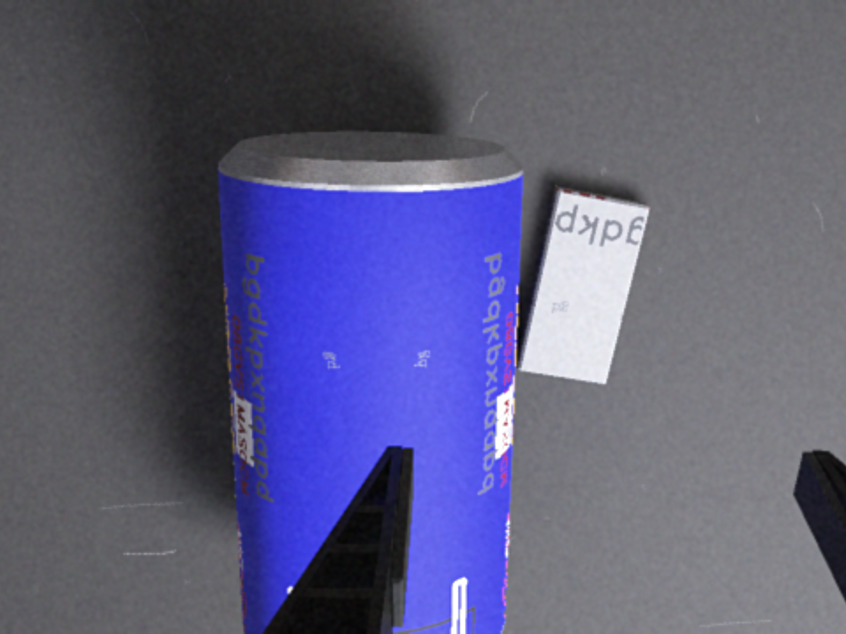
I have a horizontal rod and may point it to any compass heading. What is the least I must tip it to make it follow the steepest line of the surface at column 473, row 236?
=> Approximately 38 degrees
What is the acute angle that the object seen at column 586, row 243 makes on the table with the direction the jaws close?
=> Approximately 80 degrees
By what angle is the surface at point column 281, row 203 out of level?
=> Approximately 30 degrees
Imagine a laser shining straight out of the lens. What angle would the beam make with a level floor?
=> Approximately 73 degrees
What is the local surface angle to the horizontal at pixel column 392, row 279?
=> Approximately 7 degrees
